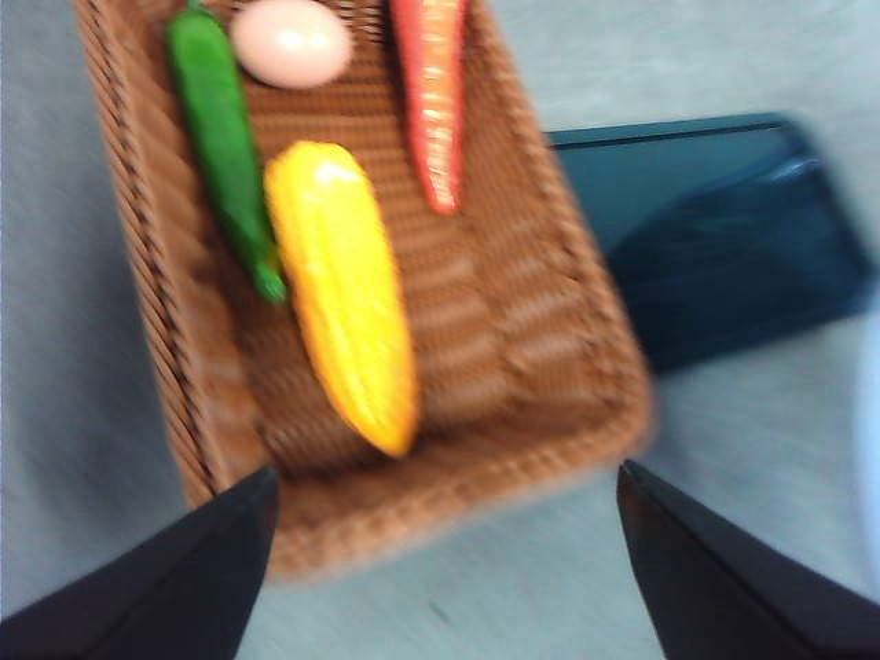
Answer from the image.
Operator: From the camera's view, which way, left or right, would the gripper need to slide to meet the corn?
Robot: Left
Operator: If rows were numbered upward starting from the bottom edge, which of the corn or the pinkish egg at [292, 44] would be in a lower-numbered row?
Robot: The corn
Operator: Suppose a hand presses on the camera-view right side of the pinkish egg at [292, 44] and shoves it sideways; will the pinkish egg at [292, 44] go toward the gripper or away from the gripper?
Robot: Away from the gripper
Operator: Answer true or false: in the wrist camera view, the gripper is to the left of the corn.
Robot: False
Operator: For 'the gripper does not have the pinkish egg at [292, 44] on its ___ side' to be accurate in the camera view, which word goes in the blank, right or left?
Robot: Right
